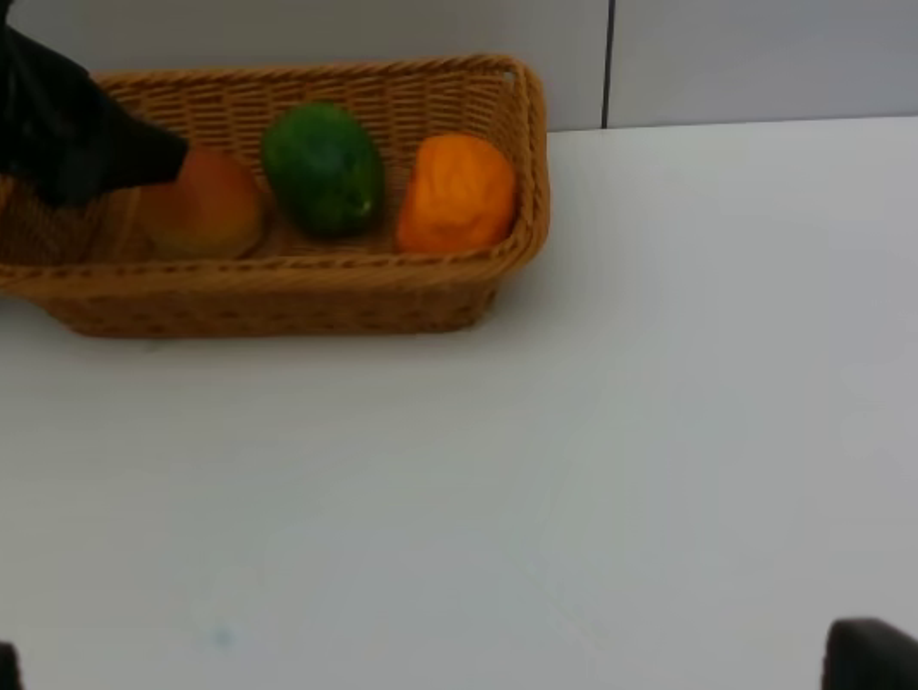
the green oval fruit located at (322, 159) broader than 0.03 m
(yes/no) Yes.
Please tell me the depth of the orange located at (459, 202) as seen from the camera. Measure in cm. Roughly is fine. 56
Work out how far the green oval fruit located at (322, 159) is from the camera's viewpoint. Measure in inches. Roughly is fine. 24
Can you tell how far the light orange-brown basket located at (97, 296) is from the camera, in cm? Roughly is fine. 53
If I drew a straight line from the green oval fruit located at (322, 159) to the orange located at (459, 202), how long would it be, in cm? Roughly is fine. 9
